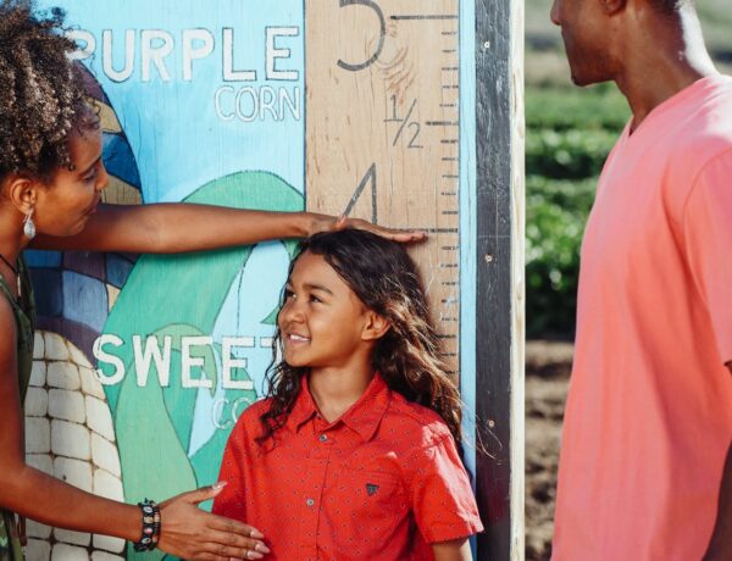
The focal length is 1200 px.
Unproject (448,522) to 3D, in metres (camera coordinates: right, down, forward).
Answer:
(0.18, 0.53, 2.63)

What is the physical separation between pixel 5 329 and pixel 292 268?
694 millimetres

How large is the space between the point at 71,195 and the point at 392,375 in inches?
33.4

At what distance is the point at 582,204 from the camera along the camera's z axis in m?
10.3

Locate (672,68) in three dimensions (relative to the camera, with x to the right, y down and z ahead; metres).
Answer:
(0.52, -0.36, 2.05)

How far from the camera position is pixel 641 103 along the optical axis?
6.95ft

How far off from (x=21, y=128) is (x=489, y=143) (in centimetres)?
108

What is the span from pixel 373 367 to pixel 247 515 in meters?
0.46

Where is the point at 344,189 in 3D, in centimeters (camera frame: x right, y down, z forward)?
(-5, -22, 294)

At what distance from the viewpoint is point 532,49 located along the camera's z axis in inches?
701

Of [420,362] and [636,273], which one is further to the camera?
[420,362]

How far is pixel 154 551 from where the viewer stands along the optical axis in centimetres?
307

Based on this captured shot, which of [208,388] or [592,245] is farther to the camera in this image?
[208,388]

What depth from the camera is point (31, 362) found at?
271cm

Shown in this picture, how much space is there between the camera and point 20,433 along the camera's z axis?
2.53m

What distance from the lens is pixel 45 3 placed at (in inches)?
119

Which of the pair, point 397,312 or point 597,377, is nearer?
point 597,377

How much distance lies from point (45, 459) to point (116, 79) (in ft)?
3.24

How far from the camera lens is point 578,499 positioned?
209 cm

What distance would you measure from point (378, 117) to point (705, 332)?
121cm

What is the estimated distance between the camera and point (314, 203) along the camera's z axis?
296 cm
